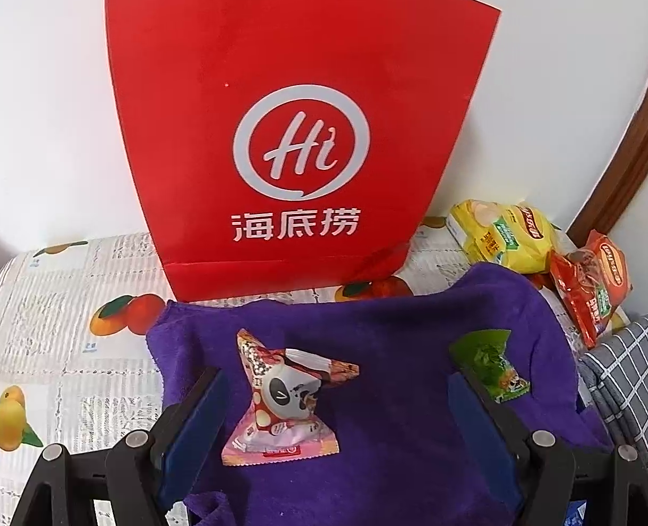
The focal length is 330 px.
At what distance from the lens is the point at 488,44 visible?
0.157 meters

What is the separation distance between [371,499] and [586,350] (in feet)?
1.005

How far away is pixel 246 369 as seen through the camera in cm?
18.5

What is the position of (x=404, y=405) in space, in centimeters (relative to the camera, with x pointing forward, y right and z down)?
(23.5, 6.3, 11.2)

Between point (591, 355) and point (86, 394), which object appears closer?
point (86, 394)

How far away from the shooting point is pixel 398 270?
35.0cm

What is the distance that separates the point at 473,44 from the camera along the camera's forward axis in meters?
0.156

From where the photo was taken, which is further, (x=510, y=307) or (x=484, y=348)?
(x=510, y=307)

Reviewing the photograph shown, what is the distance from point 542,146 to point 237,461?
51.6cm

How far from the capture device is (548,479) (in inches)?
1.89

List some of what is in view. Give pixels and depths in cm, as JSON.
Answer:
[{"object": "green triangular snack packet", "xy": [492, 362], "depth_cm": 21.6}, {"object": "pink panda-print snack packet", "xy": [287, 400], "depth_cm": 17.4}, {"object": "purple towel", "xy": [378, 426], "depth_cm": 22.1}, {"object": "red paper bag", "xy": [292, 128], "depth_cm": 18.3}]

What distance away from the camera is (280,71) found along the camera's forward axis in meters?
0.154

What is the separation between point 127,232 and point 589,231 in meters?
0.776

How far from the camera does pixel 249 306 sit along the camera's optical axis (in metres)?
0.250

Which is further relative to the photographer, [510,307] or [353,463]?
[510,307]

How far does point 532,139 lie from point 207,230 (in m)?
0.420

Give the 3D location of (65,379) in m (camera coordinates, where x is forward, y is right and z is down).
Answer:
(0.209, -0.231, 0.097)

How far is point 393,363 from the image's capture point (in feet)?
0.854
